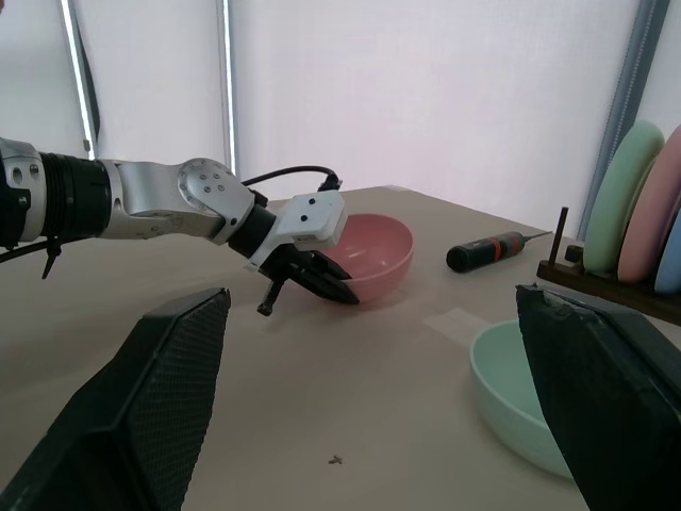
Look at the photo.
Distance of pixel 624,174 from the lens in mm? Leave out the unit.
463

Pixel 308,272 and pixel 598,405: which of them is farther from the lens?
pixel 308,272

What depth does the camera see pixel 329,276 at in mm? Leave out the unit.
402

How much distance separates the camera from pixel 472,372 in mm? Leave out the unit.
273

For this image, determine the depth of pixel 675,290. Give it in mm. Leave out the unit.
463

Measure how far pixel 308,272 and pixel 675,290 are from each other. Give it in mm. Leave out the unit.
413

